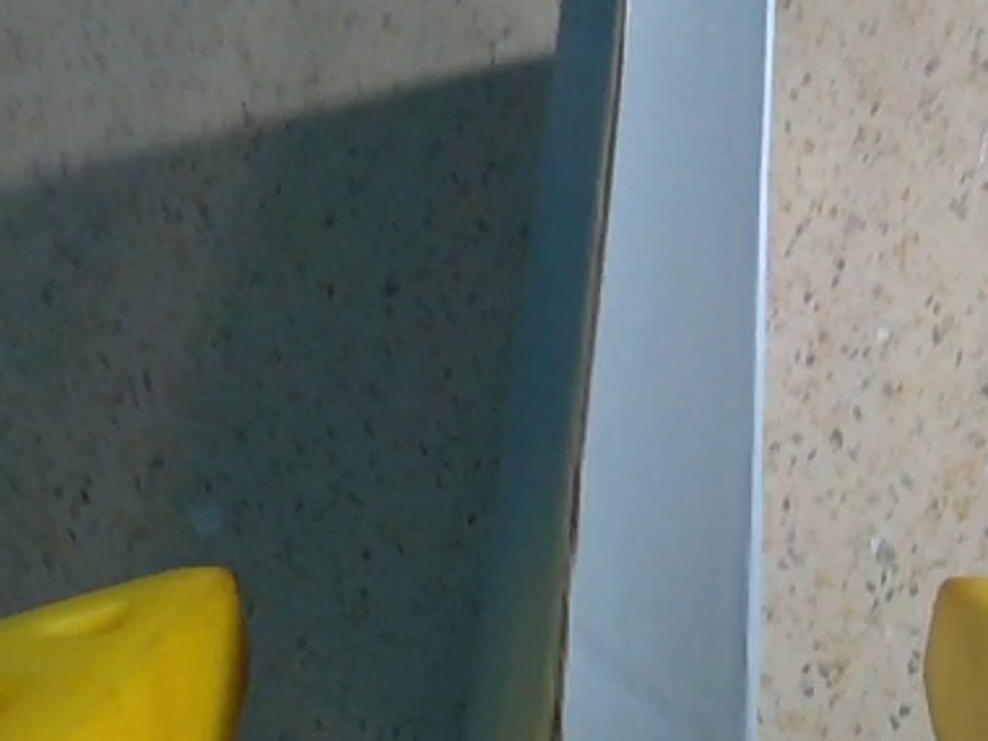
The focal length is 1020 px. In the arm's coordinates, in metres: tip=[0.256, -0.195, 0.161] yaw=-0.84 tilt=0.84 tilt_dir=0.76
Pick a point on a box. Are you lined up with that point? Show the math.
Box: pixel (677, 287)
Spot straight below the gripper: (586, 634)
Gap right in the image ≈ 0.011 m
Gap up in the image ≈ 0.037 m
Image right, in the arm's axes = (cos(yaw), sin(yaw)) = (cos(-0.84), sin(-0.84)) = (0.667, -0.745)
Image up, in the arm's axes = (-sin(yaw), cos(yaw)) = (0.745, 0.667)
Move = gap right × image right + gap up × image up = 0.011 × (0.667, -0.745) + 0.037 × (0.745, 0.667) = (0.035, 0.016) m
Goal = tip + move = (0.256, -0.195) + (0.035, 0.016) = (0.291, -0.179) m
Length of the move = √(0.035² + 0.016²) = 0.038 m
Lined up (within 0.02 m)? 0.038 ≥ 0.02, so no
